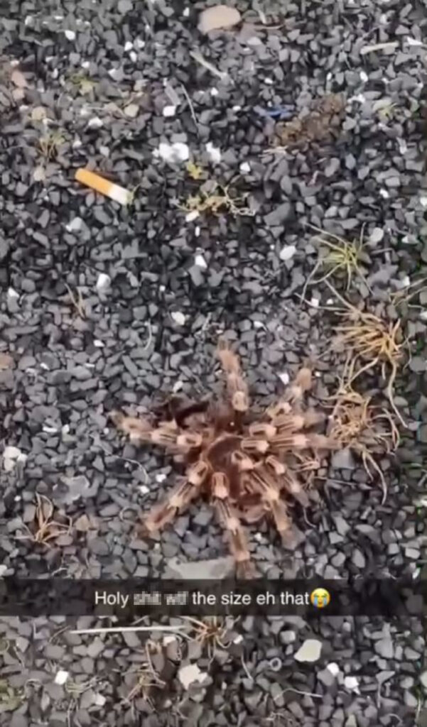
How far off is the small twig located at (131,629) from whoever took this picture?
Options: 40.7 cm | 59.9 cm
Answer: 59.9 cm
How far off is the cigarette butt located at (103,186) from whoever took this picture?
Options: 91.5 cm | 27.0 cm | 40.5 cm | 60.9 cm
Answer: 60.9 cm
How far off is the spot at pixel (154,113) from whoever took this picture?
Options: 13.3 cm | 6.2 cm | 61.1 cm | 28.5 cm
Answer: 61.1 cm
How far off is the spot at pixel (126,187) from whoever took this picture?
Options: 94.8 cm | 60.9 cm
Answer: 60.9 cm
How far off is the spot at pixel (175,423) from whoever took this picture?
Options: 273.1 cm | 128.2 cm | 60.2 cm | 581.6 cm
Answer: 60.2 cm
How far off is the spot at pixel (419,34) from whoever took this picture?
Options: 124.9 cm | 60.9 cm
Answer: 60.9 cm
